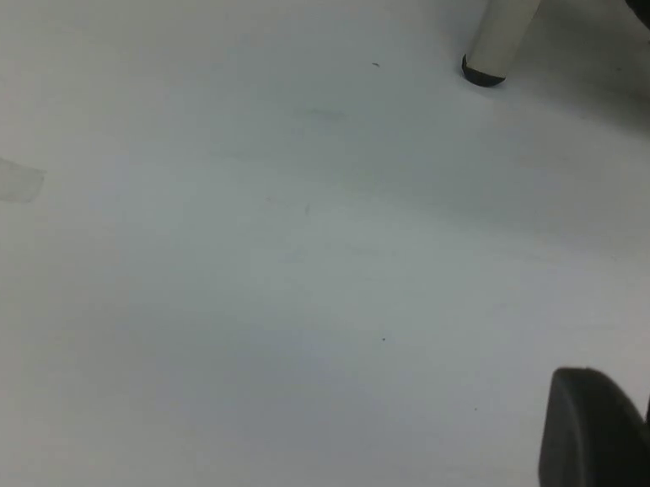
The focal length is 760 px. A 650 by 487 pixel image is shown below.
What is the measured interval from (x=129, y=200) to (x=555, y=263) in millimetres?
164

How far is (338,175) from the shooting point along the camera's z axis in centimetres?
29.9

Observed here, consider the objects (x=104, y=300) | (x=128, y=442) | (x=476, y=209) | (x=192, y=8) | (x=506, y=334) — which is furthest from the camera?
(x=192, y=8)

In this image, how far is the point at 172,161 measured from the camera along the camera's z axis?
281mm

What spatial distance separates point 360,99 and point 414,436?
161 mm

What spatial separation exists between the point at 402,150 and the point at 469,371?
107mm

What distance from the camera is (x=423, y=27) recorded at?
0.387 m

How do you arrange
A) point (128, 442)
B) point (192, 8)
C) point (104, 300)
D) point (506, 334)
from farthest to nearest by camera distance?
1. point (192, 8)
2. point (506, 334)
3. point (104, 300)
4. point (128, 442)

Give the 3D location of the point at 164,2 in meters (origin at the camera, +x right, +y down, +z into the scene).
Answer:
(-0.072, -0.109, 0.345)

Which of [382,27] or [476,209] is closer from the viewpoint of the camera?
[476,209]

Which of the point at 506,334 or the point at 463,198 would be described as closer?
the point at 506,334

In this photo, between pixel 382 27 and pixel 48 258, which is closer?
pixel 48 258

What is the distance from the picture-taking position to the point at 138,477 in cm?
20.3

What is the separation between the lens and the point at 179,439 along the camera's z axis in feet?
0.697

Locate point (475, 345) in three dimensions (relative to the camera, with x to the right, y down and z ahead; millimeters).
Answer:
(52, 35, 261)

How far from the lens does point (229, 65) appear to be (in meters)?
0.327

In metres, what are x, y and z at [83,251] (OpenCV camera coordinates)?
(-0.077, 0.003, 0.245)

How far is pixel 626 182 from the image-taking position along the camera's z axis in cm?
34.6

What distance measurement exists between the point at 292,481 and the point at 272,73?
184 millimetres

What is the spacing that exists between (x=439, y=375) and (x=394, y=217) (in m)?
0.069

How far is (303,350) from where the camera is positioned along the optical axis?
0.793 feet

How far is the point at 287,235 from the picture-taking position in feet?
0.891

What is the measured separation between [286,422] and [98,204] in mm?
99
